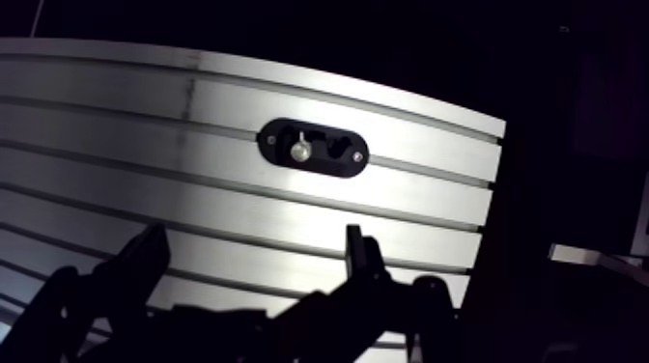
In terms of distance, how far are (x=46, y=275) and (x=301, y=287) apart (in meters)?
0.304

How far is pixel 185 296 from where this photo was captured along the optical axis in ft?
1.176

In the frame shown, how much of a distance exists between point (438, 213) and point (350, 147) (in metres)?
0.128

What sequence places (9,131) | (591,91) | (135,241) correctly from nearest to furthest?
(135,241) → (9,131) → (591,91)

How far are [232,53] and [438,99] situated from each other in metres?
0.211

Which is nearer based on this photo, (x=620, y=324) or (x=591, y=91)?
(x=591, y=91)

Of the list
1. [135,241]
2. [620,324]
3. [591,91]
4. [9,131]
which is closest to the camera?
[135,241]

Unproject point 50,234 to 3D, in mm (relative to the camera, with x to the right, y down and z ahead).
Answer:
(-302, 48, 332)

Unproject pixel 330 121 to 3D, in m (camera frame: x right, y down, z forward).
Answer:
(0.010, -0.067, 0.348)

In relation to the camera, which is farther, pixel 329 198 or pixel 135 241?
pixel 329 198

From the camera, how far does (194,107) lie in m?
0.332

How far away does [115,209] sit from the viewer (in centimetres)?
34.2

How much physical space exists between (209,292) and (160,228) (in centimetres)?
22.4

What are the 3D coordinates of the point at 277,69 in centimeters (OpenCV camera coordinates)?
(-4.1, -11.5, 33.6)

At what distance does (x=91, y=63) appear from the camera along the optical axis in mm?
318

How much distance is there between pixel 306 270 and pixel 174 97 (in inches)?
8.47

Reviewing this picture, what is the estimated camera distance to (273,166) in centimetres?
34.8

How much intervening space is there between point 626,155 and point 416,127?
3.544 feet

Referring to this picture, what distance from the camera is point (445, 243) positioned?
1.242 ft

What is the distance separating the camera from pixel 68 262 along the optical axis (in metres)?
0.339

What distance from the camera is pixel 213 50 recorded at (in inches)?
12.92

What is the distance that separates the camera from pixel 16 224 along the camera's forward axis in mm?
325

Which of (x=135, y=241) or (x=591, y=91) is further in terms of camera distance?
(x=591, y=91)
